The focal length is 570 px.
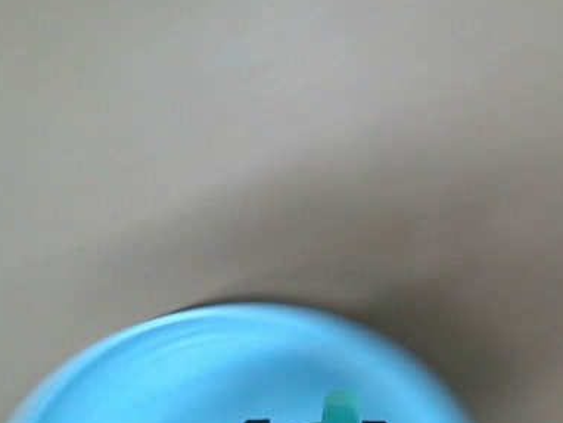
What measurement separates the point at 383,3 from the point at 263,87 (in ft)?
0.188

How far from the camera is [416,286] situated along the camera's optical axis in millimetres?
235

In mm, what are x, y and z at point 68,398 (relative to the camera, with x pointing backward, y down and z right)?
(-231, 74, -83)

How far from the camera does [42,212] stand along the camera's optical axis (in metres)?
0.241

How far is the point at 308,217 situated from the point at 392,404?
3.25 inches

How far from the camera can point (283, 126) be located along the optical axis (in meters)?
0.231

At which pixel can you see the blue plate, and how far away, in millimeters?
(139,422), 241 millimeters

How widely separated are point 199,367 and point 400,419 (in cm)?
8.4

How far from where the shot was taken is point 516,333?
234mm

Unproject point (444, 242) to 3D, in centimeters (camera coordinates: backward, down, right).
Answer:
(-23.2, 1.3, 6.8)

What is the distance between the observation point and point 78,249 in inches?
9.52

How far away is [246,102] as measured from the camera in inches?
9.08

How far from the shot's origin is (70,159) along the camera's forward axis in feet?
0.780

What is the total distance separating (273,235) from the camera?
9.29 inches

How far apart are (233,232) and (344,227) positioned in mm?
45
